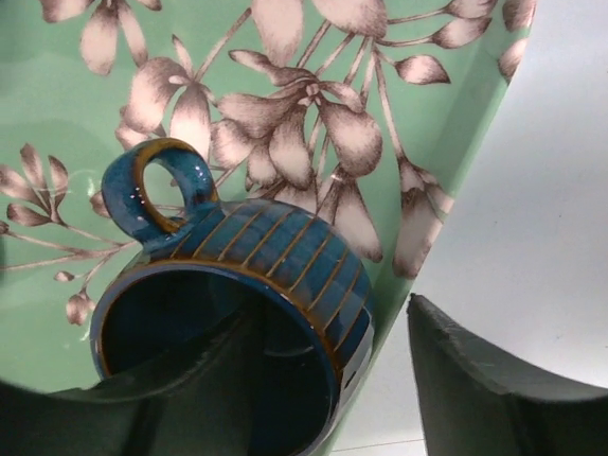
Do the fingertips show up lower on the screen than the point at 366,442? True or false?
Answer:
False
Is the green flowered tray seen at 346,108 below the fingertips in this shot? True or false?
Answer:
False
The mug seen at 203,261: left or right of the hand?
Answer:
left
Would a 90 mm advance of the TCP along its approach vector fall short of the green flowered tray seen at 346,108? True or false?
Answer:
False
